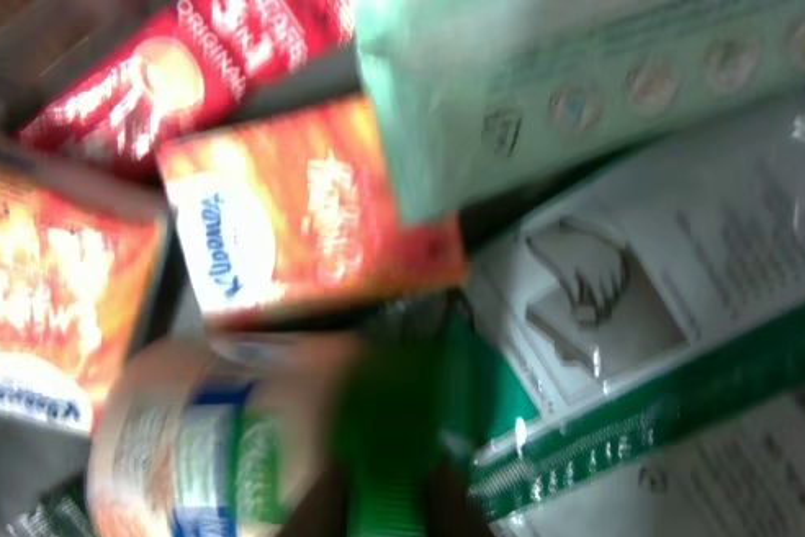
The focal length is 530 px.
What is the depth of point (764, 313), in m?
0.14
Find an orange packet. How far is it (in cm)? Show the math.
Position in the image: (298, 243)
Opposite edges: (289, 114), (335, 306)
Size in the image = sqrt((335 - 289)**2 + (306 - 114)**2) = 197 px
Actual size ~ 5.0 cm
Depth = focal length * actual size / size in the image = 530 * 5.0 / 197 = 13.5 cm
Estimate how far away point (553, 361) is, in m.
0.16
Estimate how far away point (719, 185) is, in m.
0.14
